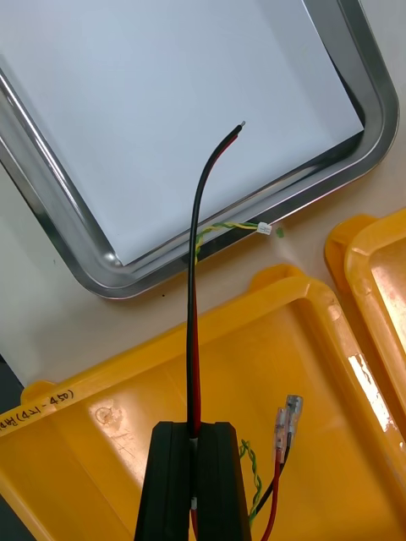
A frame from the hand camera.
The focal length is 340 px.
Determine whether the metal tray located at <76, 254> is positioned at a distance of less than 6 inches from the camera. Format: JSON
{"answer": false}
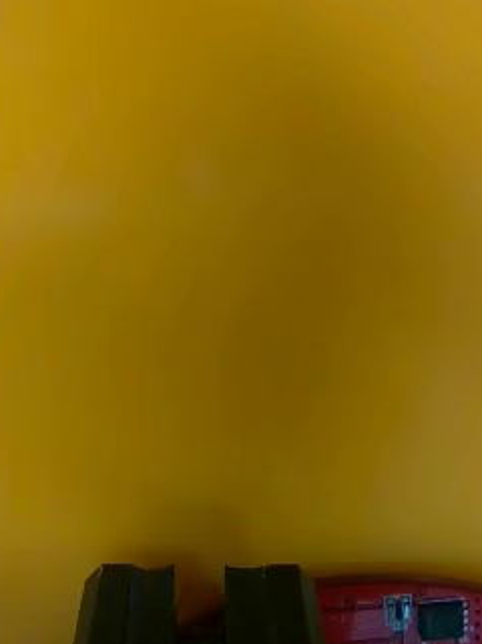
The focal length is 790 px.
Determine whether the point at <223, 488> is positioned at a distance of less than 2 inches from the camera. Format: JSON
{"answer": false}
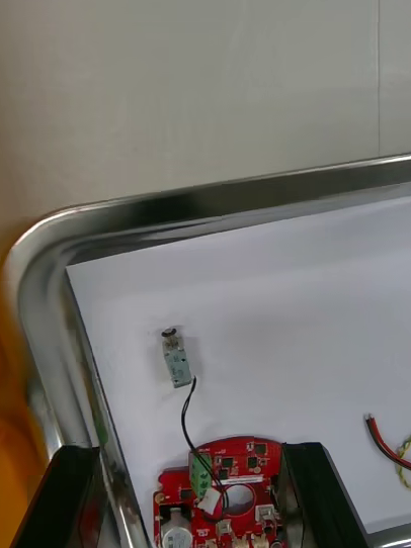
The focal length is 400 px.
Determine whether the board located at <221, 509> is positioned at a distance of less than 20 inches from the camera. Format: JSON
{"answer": true}
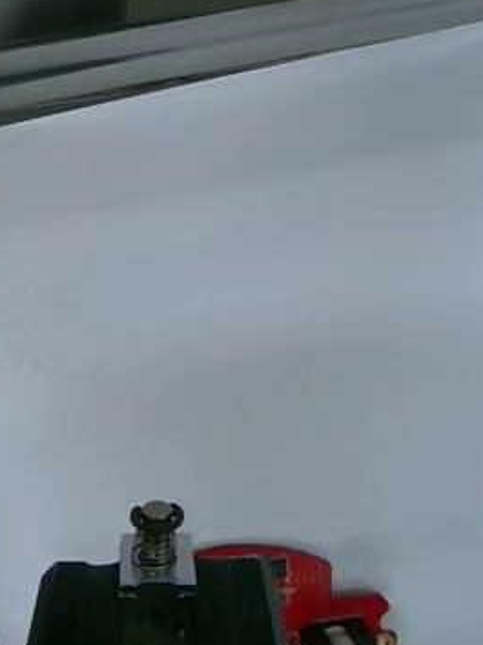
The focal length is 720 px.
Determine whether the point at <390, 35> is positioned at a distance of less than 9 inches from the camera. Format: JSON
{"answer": true}
